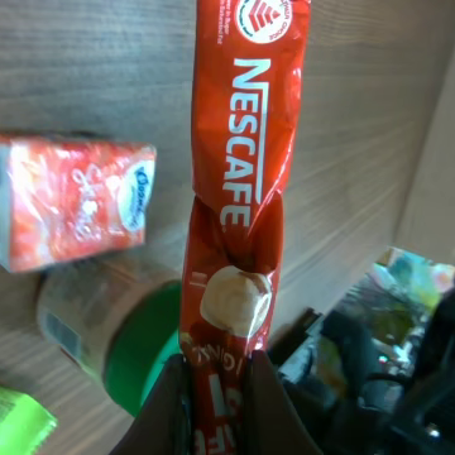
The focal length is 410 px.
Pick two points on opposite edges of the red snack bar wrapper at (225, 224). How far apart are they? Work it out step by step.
Real size ≈ 2.1 cm
Opposite edges: (189, 223), (283, 228)
Apparent size = √((283 − 189)² + (228 − 223)²) = 94 px
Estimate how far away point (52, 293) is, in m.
0.196
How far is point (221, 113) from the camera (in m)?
0.083
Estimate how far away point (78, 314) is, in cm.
18.4
